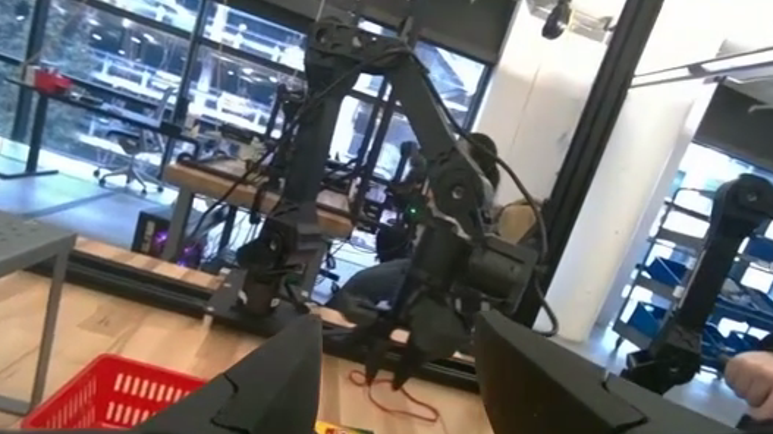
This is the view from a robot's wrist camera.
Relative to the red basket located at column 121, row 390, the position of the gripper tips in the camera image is higher.
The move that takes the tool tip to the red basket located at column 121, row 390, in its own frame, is 209 millimeters to the left, 186 millimeters down and 230 millimeters forward.
